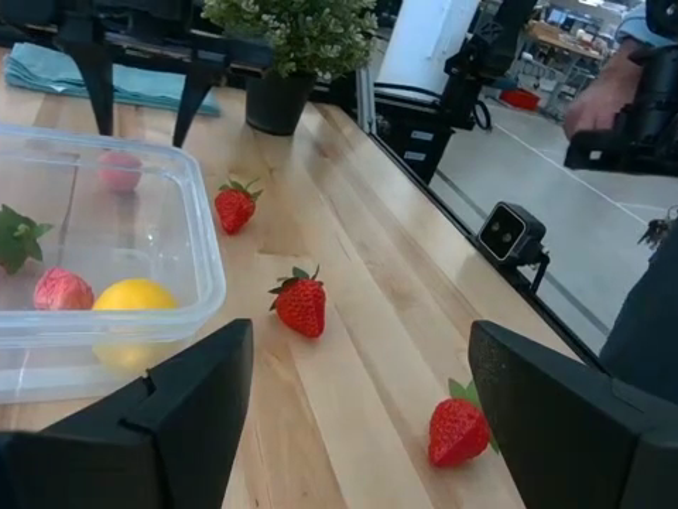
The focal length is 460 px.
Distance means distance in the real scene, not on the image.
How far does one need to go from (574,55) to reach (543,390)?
450.4 centimetres

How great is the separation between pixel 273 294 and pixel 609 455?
271 millimetres

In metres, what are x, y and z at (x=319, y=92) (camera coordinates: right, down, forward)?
(-0.032, -0.261, 0.741)

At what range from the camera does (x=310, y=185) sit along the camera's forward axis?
0.485 meters

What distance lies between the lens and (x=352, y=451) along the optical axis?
23.6 centimetres

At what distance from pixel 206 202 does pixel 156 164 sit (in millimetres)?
67

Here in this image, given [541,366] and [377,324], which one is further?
[377,324]

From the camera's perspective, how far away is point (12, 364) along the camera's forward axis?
0.641 ft

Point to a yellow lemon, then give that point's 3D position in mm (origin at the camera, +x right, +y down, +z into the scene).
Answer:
[134, 296], at (-101, 21, 221)

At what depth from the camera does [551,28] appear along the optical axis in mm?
3852

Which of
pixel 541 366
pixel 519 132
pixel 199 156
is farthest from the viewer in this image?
pixel 519 132

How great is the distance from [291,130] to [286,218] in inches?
8.29

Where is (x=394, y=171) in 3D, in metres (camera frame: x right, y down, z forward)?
(0.071, -0.106, 0.592)

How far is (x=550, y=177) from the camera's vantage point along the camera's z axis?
136.04 inches

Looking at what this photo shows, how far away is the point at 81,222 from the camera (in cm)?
31.0

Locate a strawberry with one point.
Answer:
[0, 235]

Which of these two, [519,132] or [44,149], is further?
[519,132]

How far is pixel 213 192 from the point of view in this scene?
0.417 meters

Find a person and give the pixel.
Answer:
[603, 99]

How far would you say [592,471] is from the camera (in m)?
0.067
